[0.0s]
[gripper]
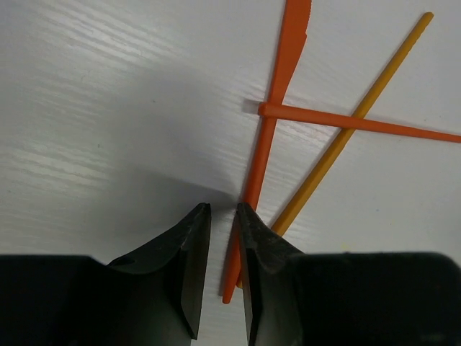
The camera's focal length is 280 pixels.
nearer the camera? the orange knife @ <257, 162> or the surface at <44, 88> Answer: the surface at <44, 88>
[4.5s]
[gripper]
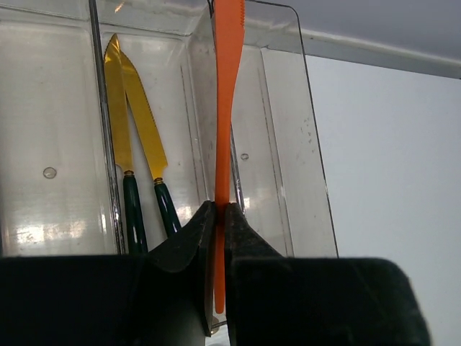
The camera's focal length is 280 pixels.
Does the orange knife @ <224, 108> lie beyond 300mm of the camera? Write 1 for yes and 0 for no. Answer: 0
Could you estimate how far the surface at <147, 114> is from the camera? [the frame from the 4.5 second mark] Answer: 229mm
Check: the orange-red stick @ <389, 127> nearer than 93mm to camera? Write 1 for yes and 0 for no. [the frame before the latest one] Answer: 0
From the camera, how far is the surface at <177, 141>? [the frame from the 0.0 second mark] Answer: 138mm
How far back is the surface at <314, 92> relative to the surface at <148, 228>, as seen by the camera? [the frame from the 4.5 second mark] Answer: 95mm
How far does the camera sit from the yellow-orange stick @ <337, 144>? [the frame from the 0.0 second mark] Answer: 163mm
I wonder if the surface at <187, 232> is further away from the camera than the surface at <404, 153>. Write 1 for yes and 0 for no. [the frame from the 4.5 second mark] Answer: 0
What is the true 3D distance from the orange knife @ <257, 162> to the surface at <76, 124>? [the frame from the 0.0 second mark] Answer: 88mm
